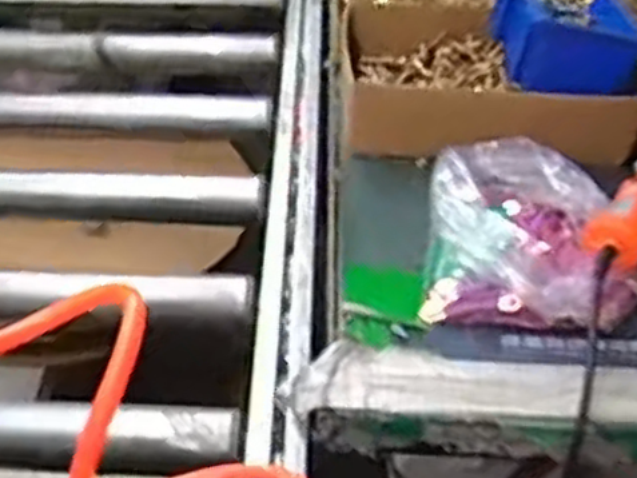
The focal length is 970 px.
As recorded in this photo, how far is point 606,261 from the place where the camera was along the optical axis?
70.2 centimetres

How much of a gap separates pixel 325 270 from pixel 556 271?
0.567 ft

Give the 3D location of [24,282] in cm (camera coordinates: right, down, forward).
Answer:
(-24.4, 3.6, 79.3)

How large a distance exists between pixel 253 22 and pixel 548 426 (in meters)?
0.714

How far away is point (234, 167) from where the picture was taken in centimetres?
121.7

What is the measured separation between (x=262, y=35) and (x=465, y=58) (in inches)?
11.38

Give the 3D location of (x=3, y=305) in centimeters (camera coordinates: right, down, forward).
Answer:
(-26.1, 5.5, 78.9)

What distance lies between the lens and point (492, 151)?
2.640 ft

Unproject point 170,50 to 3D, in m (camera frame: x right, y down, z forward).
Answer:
(-0.172, -0.218, 1.127)

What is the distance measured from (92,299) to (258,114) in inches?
25.79

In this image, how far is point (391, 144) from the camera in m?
0.877

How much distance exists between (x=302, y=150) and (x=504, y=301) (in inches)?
11.78

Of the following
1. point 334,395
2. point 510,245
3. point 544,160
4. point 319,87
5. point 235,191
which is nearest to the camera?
point 334,395

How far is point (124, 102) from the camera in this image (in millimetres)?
1045

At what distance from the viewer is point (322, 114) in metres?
0.982

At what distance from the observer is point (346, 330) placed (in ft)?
2.221

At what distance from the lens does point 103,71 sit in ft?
3.705

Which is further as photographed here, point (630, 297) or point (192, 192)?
point (192, 192)

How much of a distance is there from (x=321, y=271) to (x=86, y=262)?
358 millimetres

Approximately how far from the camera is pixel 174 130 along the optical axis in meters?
1.057

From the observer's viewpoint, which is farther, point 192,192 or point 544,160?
point 192,192

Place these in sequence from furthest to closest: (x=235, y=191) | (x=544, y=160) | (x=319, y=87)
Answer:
(x=319, y=87), (x=235, y=191), (x=544, y=160)

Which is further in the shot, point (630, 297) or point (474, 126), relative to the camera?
point (474, 126)
